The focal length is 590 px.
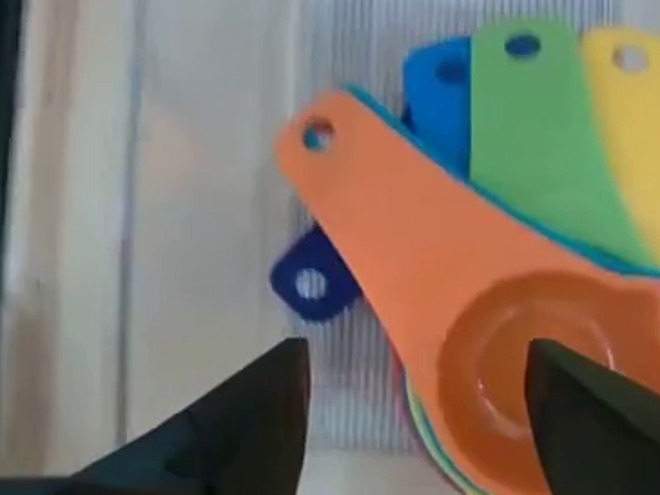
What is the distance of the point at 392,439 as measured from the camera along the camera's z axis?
0.217 meters

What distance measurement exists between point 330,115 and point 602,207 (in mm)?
76

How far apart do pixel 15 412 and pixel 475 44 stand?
0.711 feet

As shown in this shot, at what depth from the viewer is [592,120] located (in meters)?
0.148

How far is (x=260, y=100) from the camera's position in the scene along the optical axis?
23.5cm

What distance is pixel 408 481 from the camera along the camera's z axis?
21.5cm

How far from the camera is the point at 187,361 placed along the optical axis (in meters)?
0.230

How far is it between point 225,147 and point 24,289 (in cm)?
9.8

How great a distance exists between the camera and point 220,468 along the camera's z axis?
61 mm

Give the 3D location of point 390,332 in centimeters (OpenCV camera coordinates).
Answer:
(1.6, 2.2, 15.0)

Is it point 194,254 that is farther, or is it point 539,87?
point 194,254

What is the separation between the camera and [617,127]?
14.9 centimetres

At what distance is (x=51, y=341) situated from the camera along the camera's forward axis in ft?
0.779

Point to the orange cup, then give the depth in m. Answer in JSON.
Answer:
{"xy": [492, 363], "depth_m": 0.144}

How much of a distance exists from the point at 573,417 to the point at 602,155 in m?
0.085

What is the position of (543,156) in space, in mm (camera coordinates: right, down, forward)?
(54, -23, 146)

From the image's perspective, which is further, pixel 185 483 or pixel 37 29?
pixel 37 29

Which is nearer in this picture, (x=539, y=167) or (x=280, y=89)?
(x=539, y=167)
